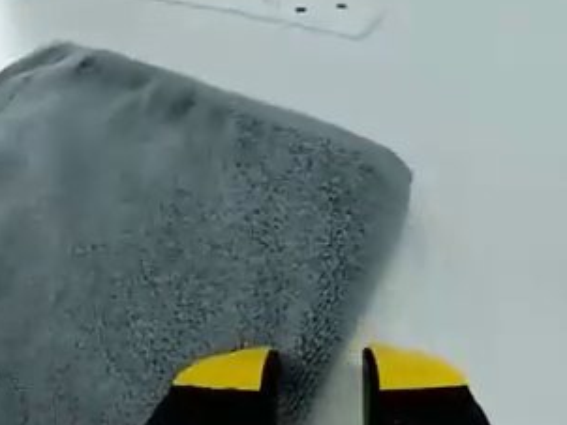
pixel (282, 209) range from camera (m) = 0.169
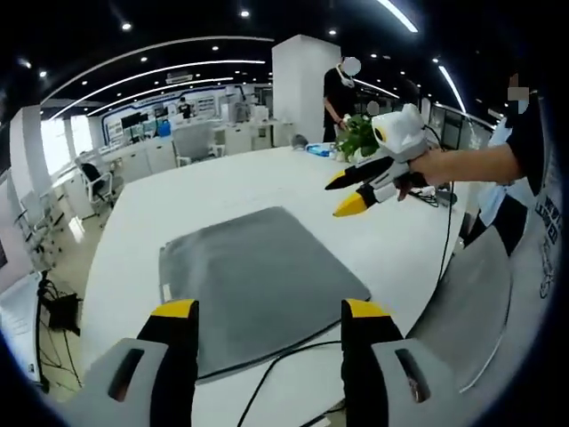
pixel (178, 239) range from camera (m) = 0.449
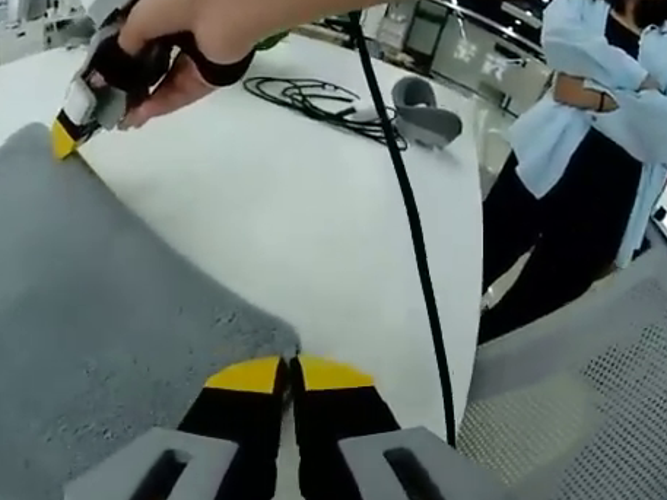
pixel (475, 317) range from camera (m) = 0.250
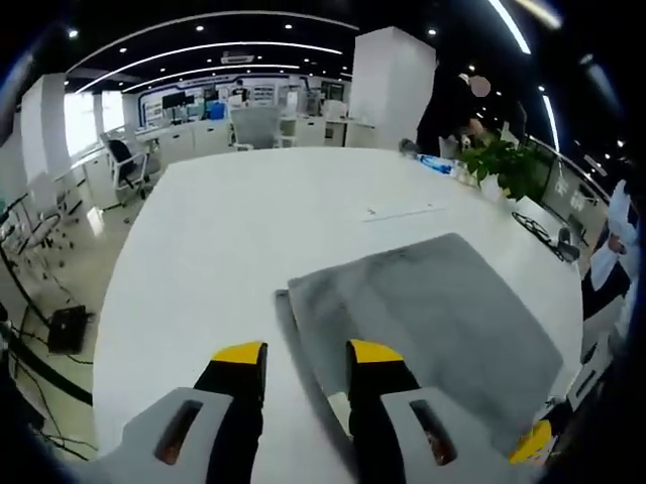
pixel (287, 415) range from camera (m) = 0.138
